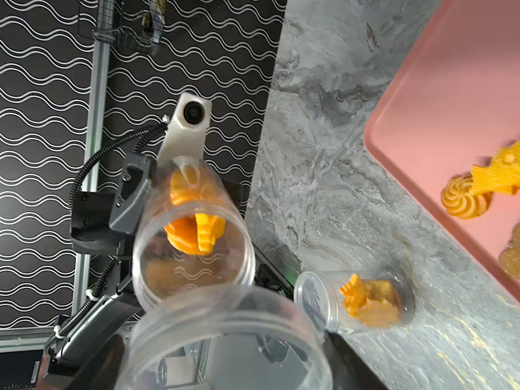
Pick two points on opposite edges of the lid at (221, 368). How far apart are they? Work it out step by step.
Actual span ≈ 5.6 cm
Endpoints: (120, 368), (329, 368)
Span in the image = 329 − 120 = 209 px
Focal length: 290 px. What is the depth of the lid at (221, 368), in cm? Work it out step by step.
Depth = focal length × actual span ÷ span in the image = 290 × 5.6 ÷ 209 = 7.8 cm
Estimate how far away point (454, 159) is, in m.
0.31
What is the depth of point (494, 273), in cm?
25.9
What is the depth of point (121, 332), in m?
0.43
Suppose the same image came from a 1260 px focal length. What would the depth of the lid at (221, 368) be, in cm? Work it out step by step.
Depth = focal length × actual span ÷ span in the image = 1260 × 5.6 ÷ 209 = 33.8 cm
